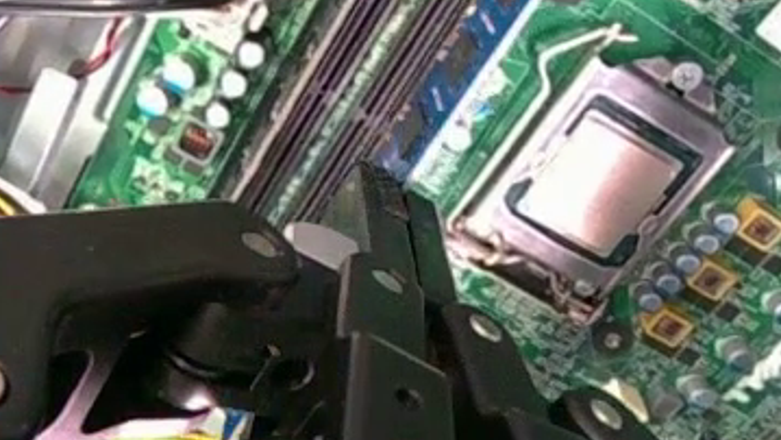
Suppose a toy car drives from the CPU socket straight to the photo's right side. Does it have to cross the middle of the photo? no
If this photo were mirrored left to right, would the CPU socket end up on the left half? yes
